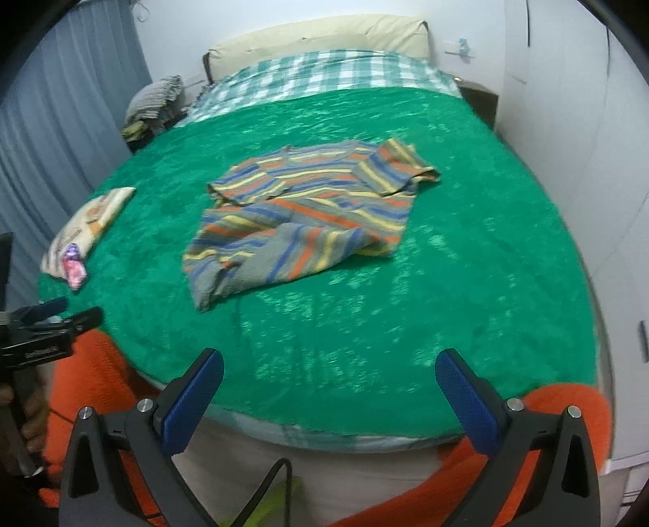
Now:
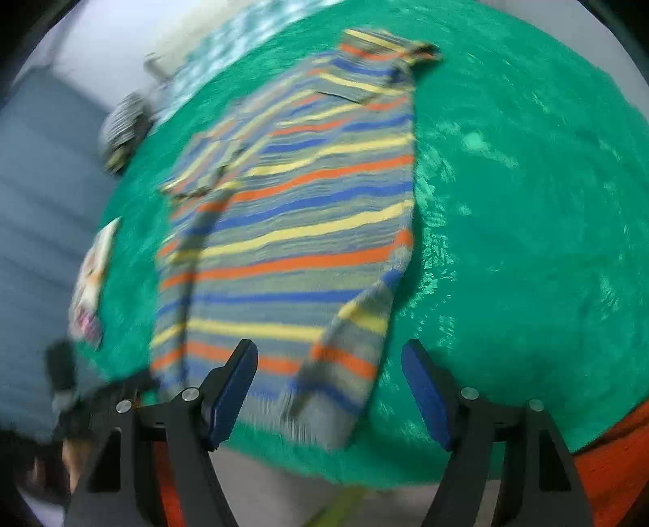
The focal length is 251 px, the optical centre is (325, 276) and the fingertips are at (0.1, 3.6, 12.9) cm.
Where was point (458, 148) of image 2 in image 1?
[426, 241]
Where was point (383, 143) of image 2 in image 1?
[387, 226]
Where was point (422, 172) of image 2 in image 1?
[402, 248]
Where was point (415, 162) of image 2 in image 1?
[400, 242]
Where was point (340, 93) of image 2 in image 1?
[368, 183]
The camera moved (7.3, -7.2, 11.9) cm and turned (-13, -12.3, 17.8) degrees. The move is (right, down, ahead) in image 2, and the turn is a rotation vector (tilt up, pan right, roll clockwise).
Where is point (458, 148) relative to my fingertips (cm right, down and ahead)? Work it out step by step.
Match in image 1: (426, 241)
Lens distortion: too large to triangulate
Depth ~ 15.9 cm
Right of the camera ~ 10.5 cm
Down from the camera ~ -10.1 cm
From the fingertips = (right, down, depth) - fingertips = (10.5, -10.1, 15.9) - (0.1, 3.6, 12.9) = (10.4, -13.7, 3.0) cm
Between the fingers? no
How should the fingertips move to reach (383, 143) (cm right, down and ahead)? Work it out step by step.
Match in image 1: (387, 226)
Lens distortion: too large to triangulate
Depth ~ 19.0 cm
Right of the camera ~ 5.0 cm
Down from the camera ~ -11.4 cm
From the fingertips = (right, down, depth) - fingertips = (5.0, -11.4, 19.0) - (0.1, 3.6, 12.9) = (4.9, -15.0, 6.1) cm
Between the fingers? no
